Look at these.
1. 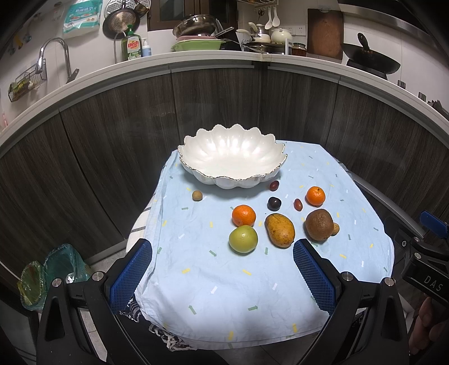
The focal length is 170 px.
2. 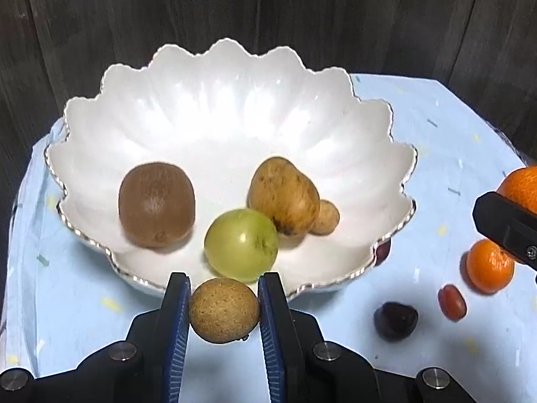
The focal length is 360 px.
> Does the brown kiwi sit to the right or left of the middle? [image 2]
Left.
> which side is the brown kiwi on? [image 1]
Right.
